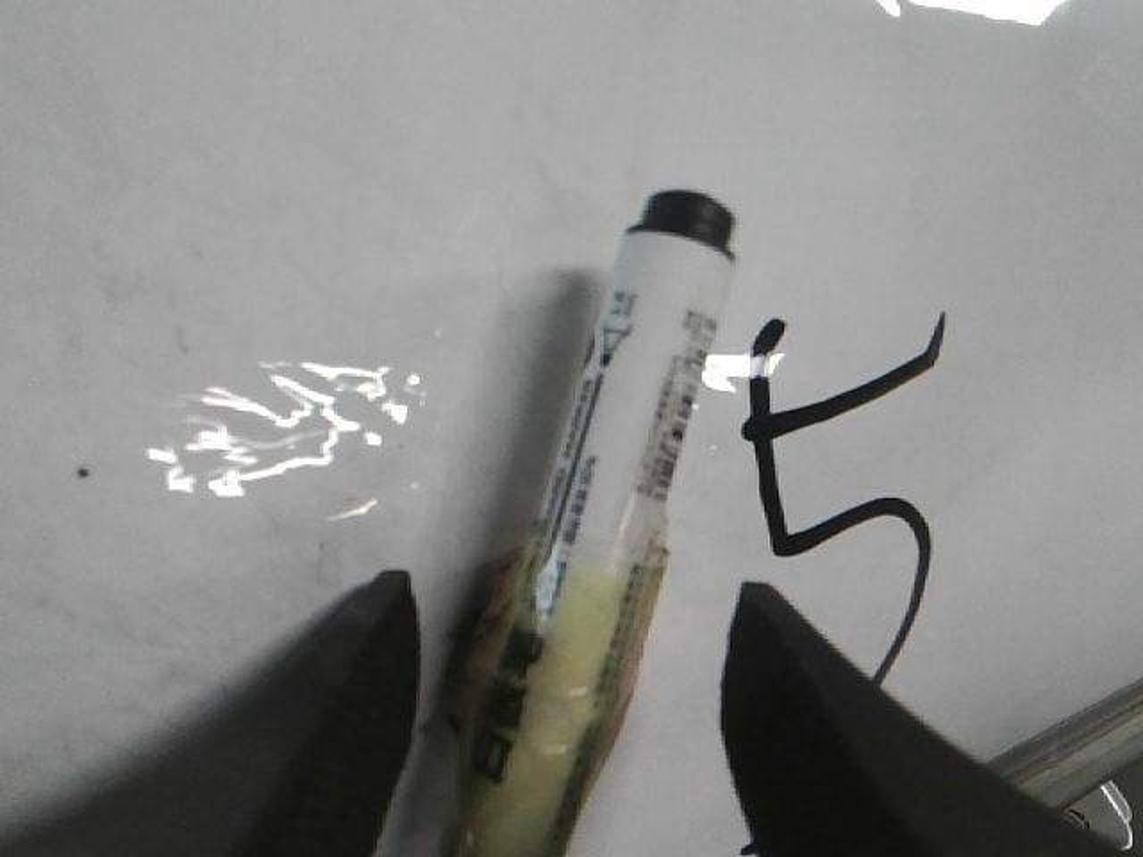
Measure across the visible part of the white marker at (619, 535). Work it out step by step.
Actual size ~ 1.8 cm
Edges: (538, 513), (669, 549)
Apparent size = sqrt((669 - 538)**2 + (549 - 513)**2) = 136 px
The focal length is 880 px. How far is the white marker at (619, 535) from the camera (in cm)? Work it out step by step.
Depth = focal length * actual size / apparent size = 880 * 1.8 / 136 = 11.6 cm
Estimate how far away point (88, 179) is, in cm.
9.2
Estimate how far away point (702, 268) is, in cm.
11.3
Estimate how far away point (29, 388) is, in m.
0.092
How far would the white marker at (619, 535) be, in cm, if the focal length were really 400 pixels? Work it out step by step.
Depth = focal length * actual size / apparent size = 400 * 1.8 / 136 = 5.3 cm
